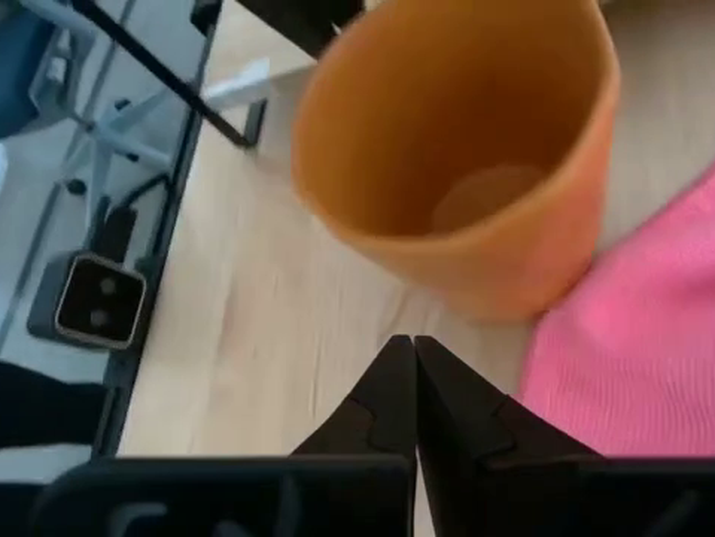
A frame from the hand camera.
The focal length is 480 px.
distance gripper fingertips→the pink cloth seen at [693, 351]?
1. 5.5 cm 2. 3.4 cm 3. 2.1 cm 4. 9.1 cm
4. 9.1 cm
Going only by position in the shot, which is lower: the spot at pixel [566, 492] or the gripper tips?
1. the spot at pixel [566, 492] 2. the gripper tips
1. the spot at pixel [566, 492]
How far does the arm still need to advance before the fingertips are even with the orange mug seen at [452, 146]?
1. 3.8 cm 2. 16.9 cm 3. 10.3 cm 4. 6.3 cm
3. 10.3 cm
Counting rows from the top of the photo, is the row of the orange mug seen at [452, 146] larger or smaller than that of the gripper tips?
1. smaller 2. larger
1. smaller
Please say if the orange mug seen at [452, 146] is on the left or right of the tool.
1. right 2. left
1. right
